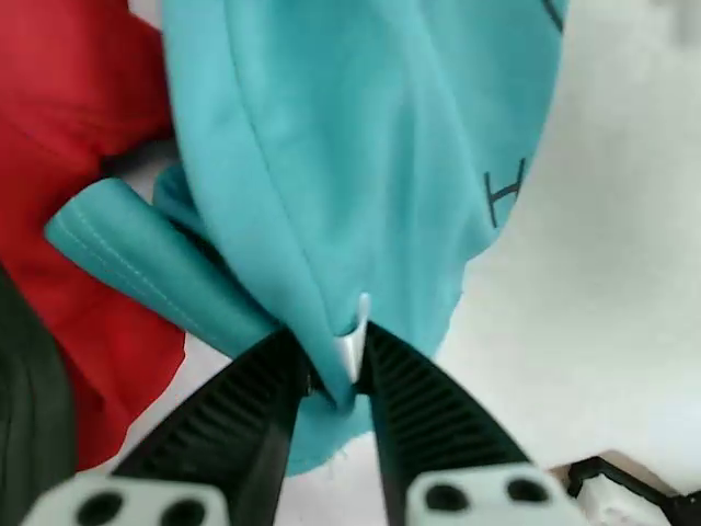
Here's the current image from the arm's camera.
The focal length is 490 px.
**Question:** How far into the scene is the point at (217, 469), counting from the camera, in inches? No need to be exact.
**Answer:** 3 in

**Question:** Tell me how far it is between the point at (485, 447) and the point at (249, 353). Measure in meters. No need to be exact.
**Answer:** 0.06 m

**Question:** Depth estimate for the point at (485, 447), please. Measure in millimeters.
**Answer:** 85 mm

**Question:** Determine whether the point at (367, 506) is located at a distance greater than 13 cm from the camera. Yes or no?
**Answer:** Yes

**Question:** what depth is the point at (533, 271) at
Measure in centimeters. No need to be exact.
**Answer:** 19 cm

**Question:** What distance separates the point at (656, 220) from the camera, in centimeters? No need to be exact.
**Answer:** 19 cm

